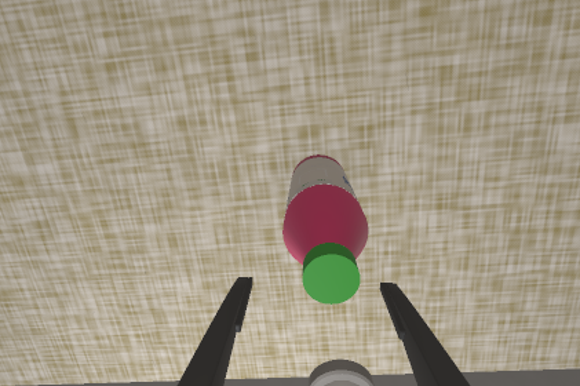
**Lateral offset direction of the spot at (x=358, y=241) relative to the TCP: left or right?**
right

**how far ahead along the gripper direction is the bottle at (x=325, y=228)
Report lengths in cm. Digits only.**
3.1

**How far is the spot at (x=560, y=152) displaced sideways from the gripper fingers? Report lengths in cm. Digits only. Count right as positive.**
25.6

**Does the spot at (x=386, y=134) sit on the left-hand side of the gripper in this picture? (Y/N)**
N.

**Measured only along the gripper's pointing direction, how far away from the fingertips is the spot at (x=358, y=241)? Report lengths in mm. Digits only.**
38

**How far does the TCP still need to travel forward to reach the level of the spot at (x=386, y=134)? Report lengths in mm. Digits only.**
191

